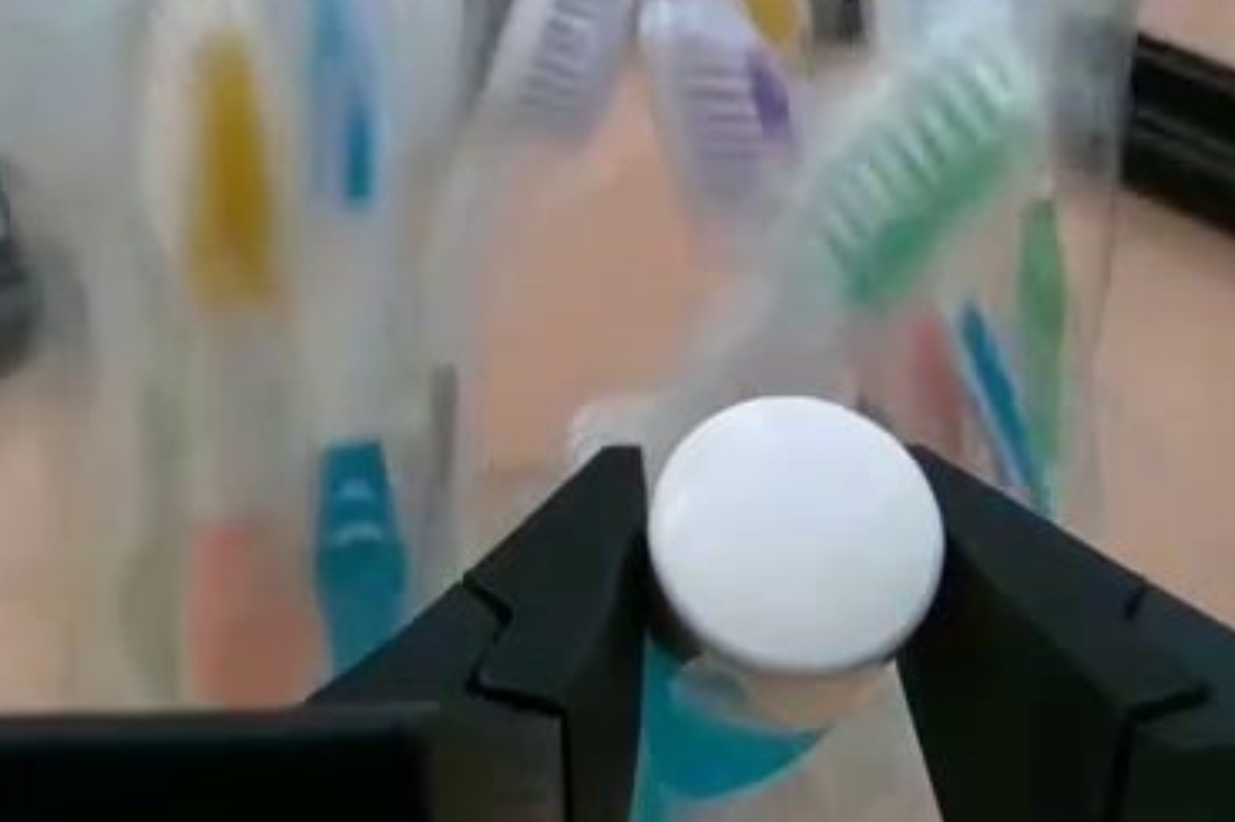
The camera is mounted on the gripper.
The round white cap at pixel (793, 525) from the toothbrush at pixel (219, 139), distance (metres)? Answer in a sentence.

It comes to 0.068 metres.

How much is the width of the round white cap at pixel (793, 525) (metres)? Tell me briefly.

Maybe 0.023 metres.

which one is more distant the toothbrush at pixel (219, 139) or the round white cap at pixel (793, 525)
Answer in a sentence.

The toothbrush is further away.

